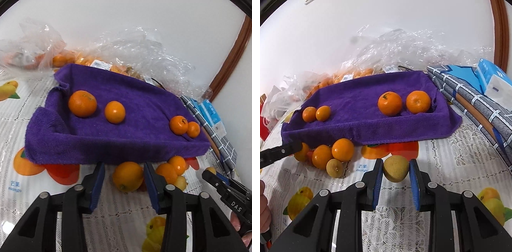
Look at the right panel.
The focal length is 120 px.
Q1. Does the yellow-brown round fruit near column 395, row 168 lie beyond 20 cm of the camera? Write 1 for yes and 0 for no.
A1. 0

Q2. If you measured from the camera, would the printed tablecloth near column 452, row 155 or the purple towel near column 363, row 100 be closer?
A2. printed tablecloth

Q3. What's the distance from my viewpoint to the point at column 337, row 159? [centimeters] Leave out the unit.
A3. 14.8

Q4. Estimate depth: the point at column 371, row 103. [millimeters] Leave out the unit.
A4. 257

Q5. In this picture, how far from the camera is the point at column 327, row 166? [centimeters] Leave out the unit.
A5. 13.7

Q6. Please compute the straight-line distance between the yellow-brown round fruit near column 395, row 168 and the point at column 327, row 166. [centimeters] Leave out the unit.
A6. 9.3

